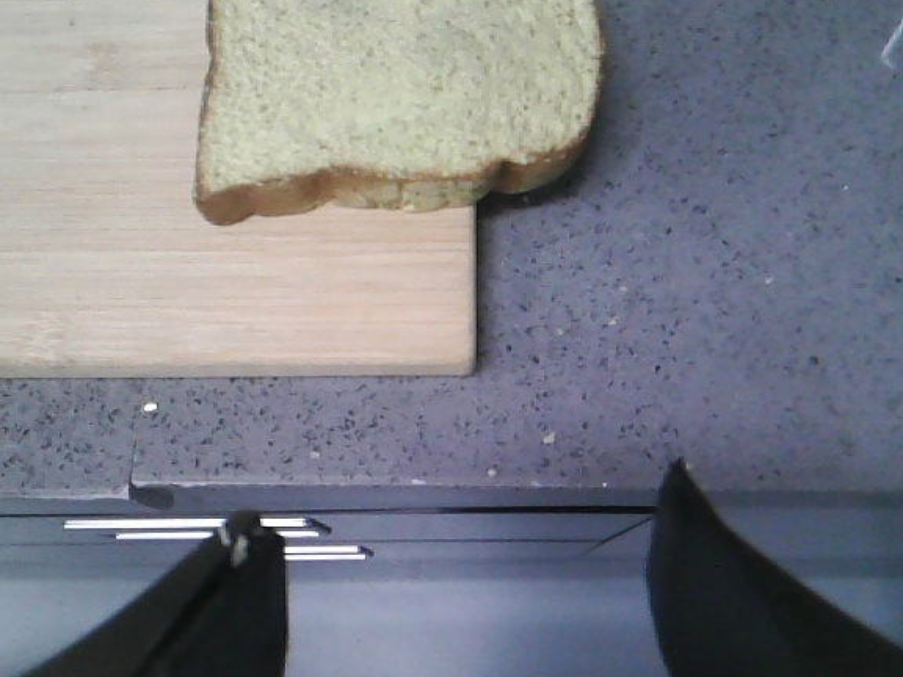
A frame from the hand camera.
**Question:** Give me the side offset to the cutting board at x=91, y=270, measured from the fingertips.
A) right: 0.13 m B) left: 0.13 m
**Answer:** B) left: 0.13 m

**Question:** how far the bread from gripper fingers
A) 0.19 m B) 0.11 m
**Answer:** A) 0.19 m

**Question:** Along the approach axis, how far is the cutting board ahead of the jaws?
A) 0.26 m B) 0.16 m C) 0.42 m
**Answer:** B) 0.16 m

